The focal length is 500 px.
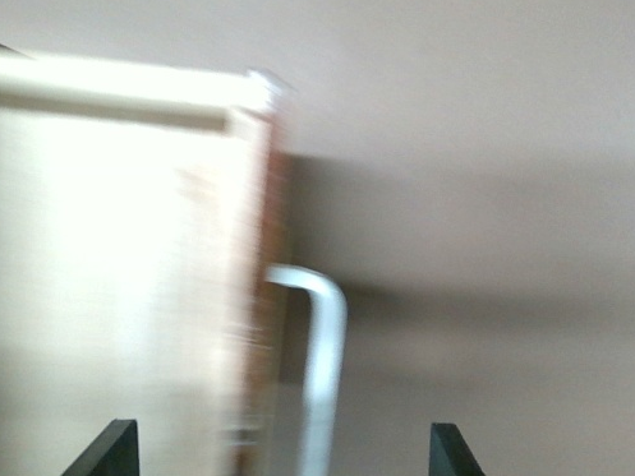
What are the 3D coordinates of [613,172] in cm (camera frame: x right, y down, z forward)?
(22.0, -4.8, 36.6)

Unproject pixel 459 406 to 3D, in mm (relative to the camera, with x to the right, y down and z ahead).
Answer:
(113, 135, 391)

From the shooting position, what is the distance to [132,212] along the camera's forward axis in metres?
0.253

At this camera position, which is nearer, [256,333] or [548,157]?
[256,333]

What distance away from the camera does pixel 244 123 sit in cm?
20.9

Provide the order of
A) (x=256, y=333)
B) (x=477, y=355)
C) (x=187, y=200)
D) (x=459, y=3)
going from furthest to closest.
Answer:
(x=477, y=355), (x=459, y=3), (x=187, y=200), (x=256, y=333)

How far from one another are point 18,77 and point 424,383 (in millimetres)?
333

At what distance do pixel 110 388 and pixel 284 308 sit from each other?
14.9cm

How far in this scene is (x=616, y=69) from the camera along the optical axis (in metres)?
0.357

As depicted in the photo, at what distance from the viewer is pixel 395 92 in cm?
36.2

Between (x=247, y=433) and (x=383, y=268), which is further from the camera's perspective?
(x=383, y=268)

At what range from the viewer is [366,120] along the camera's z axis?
0.365 m

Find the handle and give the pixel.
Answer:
[320,406]

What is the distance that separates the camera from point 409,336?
385mm

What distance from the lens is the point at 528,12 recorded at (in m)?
0.354

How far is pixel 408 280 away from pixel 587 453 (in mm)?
206

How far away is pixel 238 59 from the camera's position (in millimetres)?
361

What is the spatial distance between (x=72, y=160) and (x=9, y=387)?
12.8 cm
